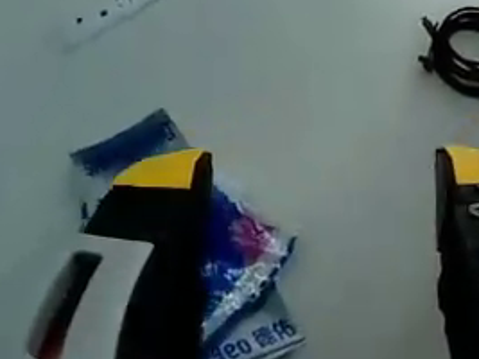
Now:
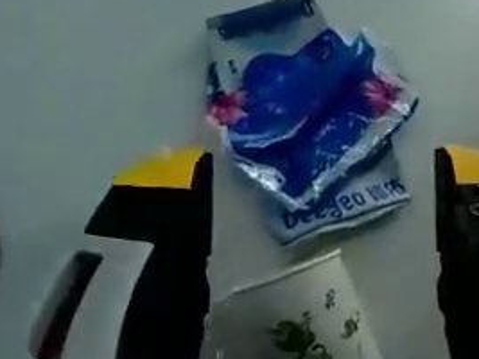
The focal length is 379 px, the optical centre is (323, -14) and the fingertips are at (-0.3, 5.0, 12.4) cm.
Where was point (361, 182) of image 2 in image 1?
[247, 325]
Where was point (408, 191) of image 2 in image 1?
[299, 332]
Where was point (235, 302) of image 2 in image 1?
out of view
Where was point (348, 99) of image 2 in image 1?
[217, 245]
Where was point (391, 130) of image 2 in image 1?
[269, 274]
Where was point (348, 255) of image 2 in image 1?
out of view
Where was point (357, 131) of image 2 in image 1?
[230, 281]
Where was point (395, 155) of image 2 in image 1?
[280, 296]
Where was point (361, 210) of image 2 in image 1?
[248, 358]
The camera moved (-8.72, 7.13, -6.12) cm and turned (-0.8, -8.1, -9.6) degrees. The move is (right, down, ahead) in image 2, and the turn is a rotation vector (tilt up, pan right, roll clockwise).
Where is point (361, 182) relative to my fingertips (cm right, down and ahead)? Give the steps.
Match in image 1: (247, 325)
Lens distortion: too large to triangulate
Depth by eye ≈ 24.1 cm
Right of the camera ≈ 2.7 cm
Down from the camera ≈ 13.8 cm
Offset = (right, down, depth) - fingertips = (2.7, 13.8, 24.1) - (-0.3, 5.0, 12.4) = (3.0, 8.8, 11.7) cm
Between the fingers? no
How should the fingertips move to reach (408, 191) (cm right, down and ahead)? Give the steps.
Match in image 1: (299, 332)
Lens distortion: too large to triangulate
Depth by eye ≈ 23.7 cm
Right of the camera ≈ 6.0 cm
Down from the camera ≈ 14.6 cm
Offset = (right, down, depth) - fingertips = (6.0, 14.6, 23.7) - (-0.3, 5.0, 12.4) = (6.3, 9.6, 11.3) cm
Between the fingers? no
